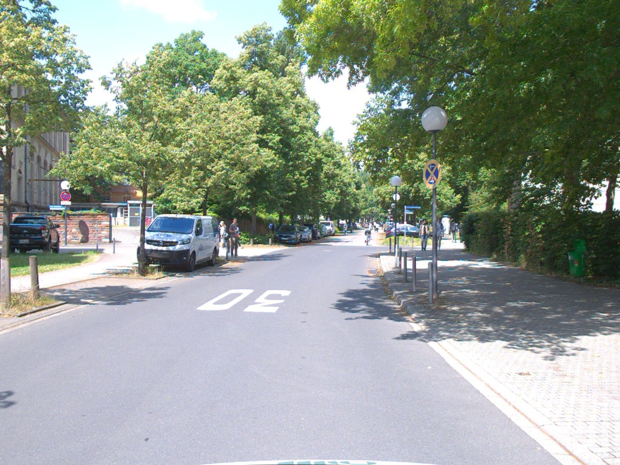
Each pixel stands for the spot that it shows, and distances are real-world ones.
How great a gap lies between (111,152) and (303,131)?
27498 mm

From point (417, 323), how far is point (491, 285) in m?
5.68

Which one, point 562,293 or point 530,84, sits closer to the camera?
point 530,84

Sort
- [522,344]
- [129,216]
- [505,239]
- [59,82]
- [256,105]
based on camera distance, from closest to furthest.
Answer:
[522,344], [59,82], [505,239], [256,105], [129,216]

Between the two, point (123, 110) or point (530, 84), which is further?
point (123, 110)

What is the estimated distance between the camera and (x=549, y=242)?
1994 centimetres

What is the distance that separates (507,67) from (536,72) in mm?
1033

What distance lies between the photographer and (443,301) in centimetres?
1228

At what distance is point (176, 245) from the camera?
21.0 meters

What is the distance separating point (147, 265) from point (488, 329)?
12.7 metres

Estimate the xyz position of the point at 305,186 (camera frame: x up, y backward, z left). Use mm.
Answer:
(3621, -52327, 381)

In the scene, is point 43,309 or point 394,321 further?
point 43,309

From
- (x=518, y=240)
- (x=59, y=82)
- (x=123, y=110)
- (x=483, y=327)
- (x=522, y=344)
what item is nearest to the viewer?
(x=522, y=344)

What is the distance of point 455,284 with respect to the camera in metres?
15.8

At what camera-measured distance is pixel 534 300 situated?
1230cm

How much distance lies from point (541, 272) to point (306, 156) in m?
35.0

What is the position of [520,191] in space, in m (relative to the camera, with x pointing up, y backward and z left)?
(2.26, -36.01, -12.03)

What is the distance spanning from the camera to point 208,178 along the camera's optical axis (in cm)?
2571

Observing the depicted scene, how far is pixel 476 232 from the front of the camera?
33533mm

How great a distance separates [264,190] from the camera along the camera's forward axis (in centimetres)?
4300

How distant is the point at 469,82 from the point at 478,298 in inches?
162

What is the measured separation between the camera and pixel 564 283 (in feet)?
51.8

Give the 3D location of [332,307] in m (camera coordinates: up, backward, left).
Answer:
(-1.37, -11.95, -0.42)
